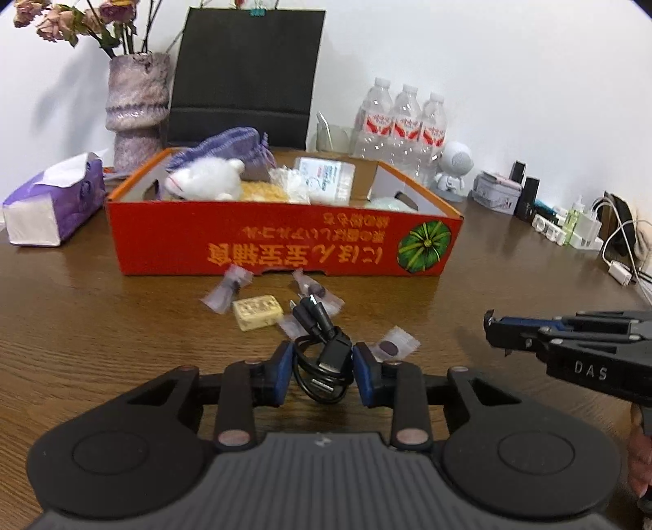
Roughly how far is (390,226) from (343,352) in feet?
0.465

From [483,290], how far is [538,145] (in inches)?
25.72

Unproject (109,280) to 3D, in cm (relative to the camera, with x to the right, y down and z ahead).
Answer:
(-19.0, 0.6, 22.2)

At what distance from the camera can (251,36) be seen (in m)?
0.390

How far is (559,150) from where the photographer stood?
0.643 metres

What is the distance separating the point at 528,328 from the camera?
16.8 cm

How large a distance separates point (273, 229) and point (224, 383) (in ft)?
0.554

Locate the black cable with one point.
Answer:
(326, 355)

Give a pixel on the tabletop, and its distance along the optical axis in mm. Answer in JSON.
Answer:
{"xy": [102, 334], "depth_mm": 173}

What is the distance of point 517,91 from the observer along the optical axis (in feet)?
1.814

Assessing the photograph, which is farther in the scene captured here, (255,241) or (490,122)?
(490,122)

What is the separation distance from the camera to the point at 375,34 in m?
0.481

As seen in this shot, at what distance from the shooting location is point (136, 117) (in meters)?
0.414

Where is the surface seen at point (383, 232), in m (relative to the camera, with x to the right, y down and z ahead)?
(0.052, -0.037, 0.263)

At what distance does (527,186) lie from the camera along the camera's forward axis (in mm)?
608

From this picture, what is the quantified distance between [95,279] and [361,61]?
0.606m

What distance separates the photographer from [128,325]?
18.6 cm

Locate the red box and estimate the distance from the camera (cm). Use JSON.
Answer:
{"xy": [261, 245], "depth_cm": 24.5}

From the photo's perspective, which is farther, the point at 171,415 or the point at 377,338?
the point at 377,338

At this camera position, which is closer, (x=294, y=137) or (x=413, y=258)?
(x=413, y=258)
